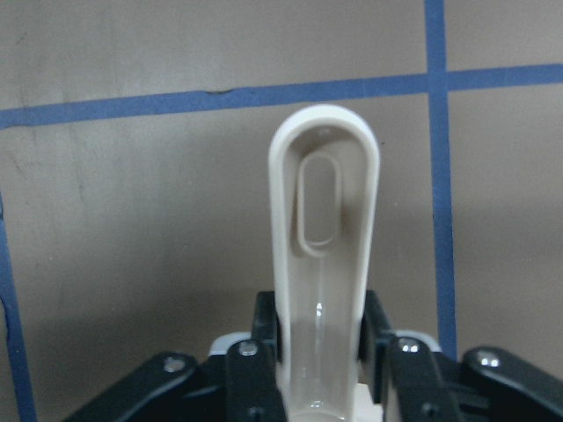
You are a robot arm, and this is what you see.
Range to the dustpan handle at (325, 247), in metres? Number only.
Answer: 0.157
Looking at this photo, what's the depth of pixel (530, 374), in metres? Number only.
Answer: 0.096
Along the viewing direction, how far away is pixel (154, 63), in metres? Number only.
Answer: 0.210
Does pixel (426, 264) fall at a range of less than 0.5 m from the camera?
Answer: yes
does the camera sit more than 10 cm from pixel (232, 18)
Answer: yes
